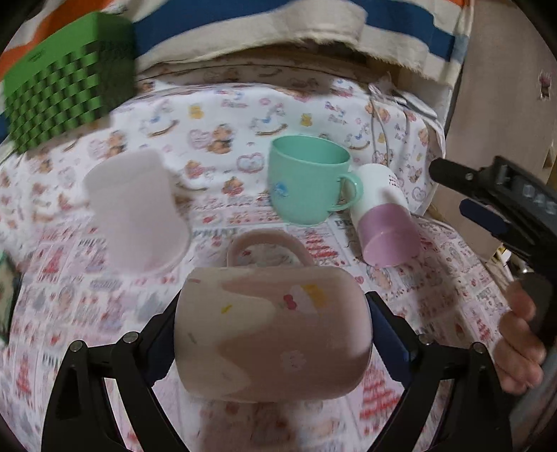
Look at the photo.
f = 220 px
point (365, 390) range from camera (cm)	12.3
mint green cup position in the image	(304, 179)
